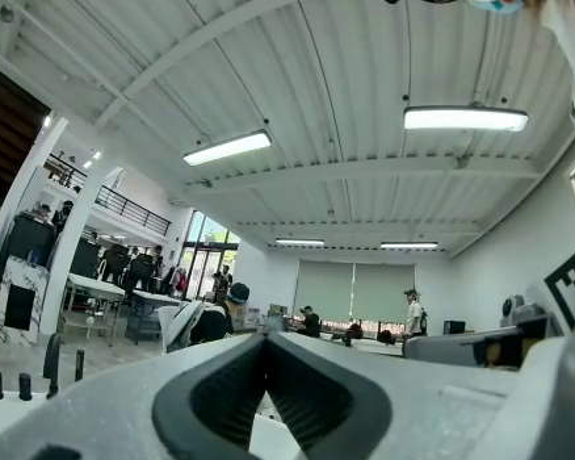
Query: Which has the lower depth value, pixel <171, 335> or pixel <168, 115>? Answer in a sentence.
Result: Pixel <171, 335> is the nearer one.
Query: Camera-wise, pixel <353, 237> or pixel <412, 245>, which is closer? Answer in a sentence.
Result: Pixel <412, 245> is nearer.
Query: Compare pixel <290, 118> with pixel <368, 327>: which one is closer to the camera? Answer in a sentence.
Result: That's pixel <290, 118>.
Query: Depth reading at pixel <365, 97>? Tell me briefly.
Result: Estimated at 161 cm.
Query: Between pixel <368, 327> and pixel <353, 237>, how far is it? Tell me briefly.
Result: Close to 246 cm.
